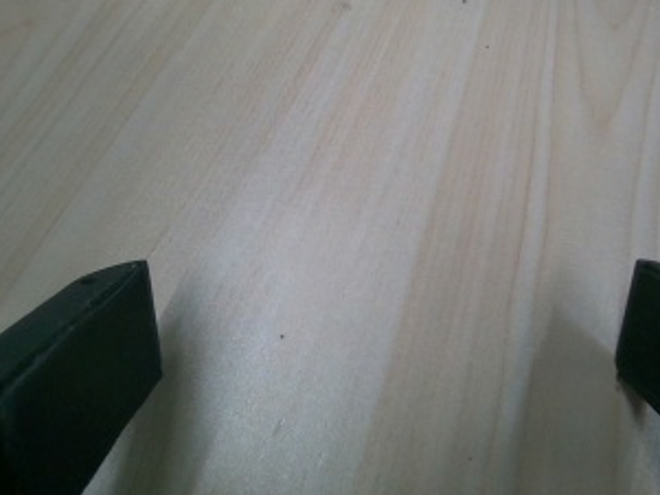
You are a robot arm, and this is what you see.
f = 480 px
Which is the closer of the two, point (163, 180) or point (641, 373)? Reply in plain English.
Point (641, 373) is closer.
Need to know if point (531, 114) is further from the camera than point (474, 434).
Yes.
Out of point (507, 185) and point (615, 434), which one is the farther away? Reply in plain English.
Point (507, 185) is farther.
Judge whether point (66, 27) lies more than 4 inches away from the camera.
Yes.
